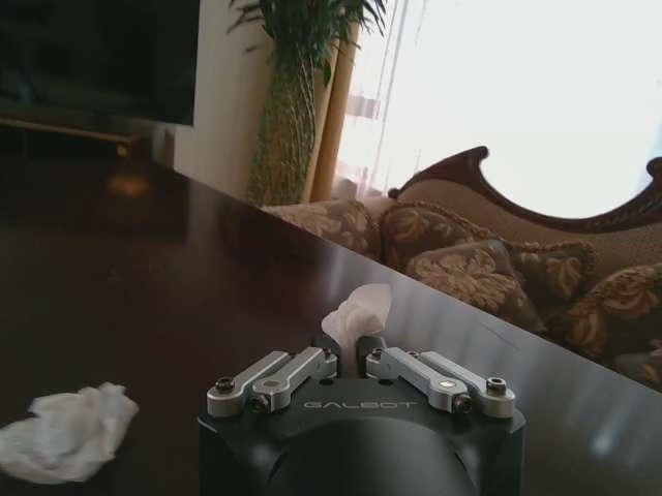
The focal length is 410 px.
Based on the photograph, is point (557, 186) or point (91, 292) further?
point (557, 186)

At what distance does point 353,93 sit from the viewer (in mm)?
2534

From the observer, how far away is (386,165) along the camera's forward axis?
8.031 ft

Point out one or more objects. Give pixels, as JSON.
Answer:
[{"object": "crumpled white paper scrap", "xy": [358, 313]}]

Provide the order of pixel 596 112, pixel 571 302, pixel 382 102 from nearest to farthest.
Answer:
pixel 571 302
pixel 596 112
pixel 382 102

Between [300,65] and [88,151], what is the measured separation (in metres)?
1.128

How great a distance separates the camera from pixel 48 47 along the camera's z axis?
196.1 cm

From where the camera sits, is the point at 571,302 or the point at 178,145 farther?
the point at 178,145

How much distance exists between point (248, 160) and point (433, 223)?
180.0cm

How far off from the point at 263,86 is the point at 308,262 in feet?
8.498

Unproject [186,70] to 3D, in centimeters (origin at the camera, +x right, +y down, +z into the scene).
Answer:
(-72.1, -92.9, 207.7)

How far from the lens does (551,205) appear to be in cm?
190.0

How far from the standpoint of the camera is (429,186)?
63.94 inches

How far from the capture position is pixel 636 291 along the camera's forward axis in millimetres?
1037

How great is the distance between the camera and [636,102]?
1640 mm

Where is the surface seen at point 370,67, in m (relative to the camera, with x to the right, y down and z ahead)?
(0.267, -1.101, 2.428)

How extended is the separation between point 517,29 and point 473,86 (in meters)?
0.300

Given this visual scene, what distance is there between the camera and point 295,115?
1978 millimetres
